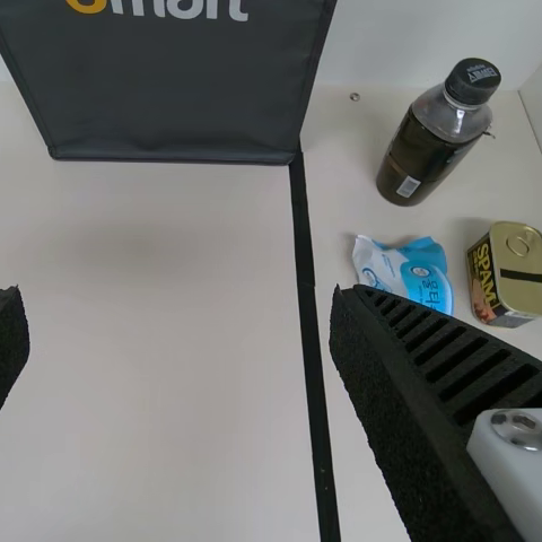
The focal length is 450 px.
**After exchanging the two side halves of this picture, would the right half contain the part of the SPAM tin @ (512, 274)?
A) no B) yes**
A

**Going sideways from the right border of the picture to the dark bottle @ (430, 140), would the path cross the black strip @ (308, 306)'s horizontal position?
A) no B) yes**
A

**In the camera view, does sliding the dark bottle @ (430, 140) toward the black strip @ (308, 306) mean moving it left or right?
A) left B) right**
A

